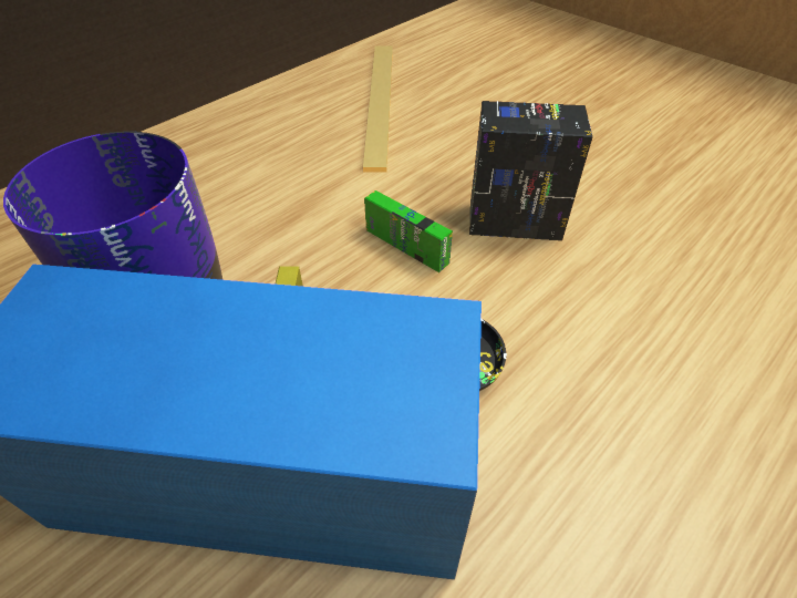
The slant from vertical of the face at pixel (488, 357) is 88°.
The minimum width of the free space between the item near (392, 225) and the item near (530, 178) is 0.035 meters.
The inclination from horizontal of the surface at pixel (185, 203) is 90°.
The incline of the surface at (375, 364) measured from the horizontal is 0°.
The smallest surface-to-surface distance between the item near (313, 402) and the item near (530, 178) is 0.163 meters.
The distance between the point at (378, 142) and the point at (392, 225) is 0.138 meters.
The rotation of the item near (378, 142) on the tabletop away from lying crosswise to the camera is 89°.
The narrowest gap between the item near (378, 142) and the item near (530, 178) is 0.083 meters.
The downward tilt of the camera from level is 48°.
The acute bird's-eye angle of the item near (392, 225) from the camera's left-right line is 41°.
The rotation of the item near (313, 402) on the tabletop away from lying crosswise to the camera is 7°.
